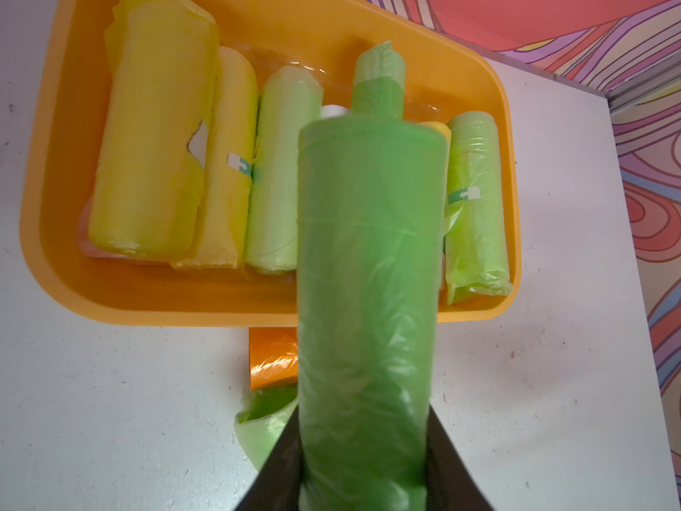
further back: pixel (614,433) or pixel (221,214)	pixel (614,433)
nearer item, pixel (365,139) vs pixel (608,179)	pixel (365,139)
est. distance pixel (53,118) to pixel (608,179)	671 mm
